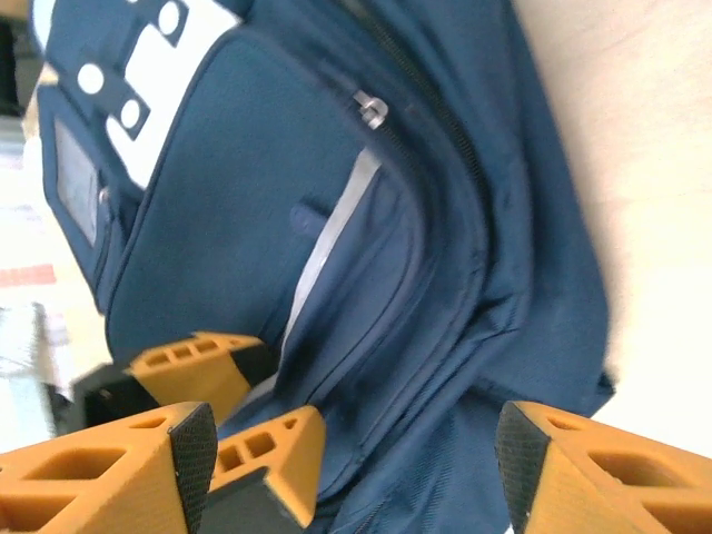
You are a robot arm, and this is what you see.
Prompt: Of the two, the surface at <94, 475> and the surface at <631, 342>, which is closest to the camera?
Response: surface at <94, 475>

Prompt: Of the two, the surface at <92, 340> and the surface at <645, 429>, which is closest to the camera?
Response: surface at <645, 429>

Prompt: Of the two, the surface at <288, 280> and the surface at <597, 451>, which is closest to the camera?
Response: surface at <597, 451>

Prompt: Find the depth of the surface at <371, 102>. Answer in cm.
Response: 14.4

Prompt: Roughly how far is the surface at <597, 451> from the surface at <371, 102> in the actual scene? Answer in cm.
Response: 11.8

